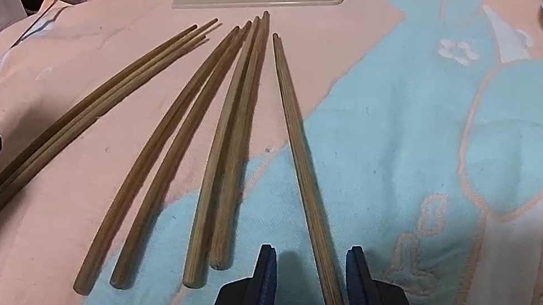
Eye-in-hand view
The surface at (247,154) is 0.0 centimeters above the table.
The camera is 12.5 centimeters above the table.
